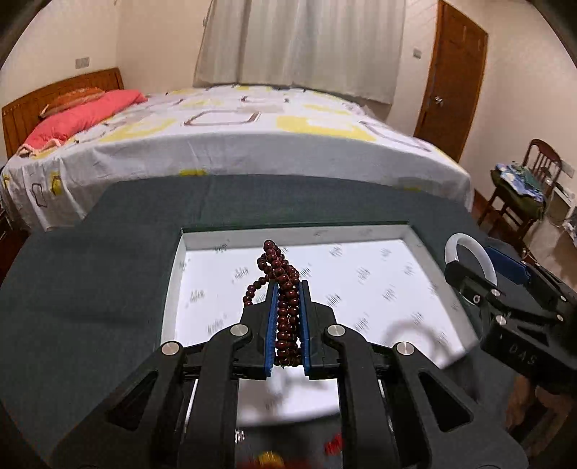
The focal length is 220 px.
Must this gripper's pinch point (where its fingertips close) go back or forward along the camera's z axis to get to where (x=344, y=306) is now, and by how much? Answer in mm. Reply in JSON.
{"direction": "forward", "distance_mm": 101}

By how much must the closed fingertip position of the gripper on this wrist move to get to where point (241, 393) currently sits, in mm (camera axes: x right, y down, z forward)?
(-40, 102, 21)

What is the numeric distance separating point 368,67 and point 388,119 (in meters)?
0.56

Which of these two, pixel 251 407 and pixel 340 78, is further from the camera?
pixel 340 78

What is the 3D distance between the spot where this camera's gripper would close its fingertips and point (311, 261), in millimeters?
150

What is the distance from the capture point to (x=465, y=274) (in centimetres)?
11.7

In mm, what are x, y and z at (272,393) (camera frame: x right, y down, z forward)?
(-14, 138, 156)

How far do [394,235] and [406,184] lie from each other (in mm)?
281

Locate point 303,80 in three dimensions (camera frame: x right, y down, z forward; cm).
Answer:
(11.6, -121.1, 146.1)

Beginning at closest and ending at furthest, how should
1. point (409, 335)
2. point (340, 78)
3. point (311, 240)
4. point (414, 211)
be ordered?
point (409, 335) → point (311, 240) → point (414, 211) → point (340, 78)

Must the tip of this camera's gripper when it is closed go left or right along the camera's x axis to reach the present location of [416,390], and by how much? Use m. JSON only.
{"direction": "right", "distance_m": 0.035}

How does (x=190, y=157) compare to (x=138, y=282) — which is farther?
(x=190, y=157)

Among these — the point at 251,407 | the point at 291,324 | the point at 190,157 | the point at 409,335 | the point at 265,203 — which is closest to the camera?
the point at 291,324

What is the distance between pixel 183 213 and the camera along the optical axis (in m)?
0.35

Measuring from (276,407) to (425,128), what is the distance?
243.8 cm

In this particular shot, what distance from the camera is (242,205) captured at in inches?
15.08

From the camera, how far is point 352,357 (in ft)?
0.20

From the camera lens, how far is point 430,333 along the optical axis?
0.670 feet

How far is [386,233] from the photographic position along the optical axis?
0.32 meters

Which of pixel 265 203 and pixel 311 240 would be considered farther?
pixel 265 203

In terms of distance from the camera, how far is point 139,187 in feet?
1.35

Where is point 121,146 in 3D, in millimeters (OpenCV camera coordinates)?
(-438, -226, 427)

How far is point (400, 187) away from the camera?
52.7cm

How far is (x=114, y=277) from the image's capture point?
0.22 meters

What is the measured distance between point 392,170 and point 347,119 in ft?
1.01

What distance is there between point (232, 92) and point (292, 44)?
688 mm

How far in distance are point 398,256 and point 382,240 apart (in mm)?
38
